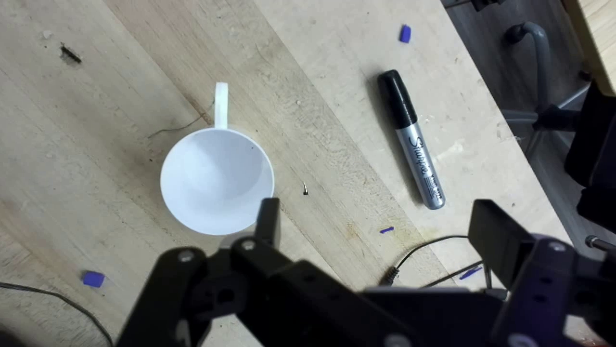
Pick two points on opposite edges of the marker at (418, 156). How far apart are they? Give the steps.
True size ~ 13.9 cm
Edges: (385, 72), (439, 207)
Size in pixels = sqrt((439 - 385)**2 + (207 - 72)**2) = 145 px
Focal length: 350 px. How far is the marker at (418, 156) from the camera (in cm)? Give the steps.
Depth = focal length * true size / size in pixels = 350 * 13.9 / 145 = 33.6 cm
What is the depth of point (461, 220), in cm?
37.0
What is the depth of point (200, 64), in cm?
29.0
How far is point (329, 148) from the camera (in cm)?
32.6
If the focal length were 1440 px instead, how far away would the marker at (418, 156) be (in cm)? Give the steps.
Depth = focal length * true size / size in pixels = 1440 * 13.9 / 145 = 138.0 cm
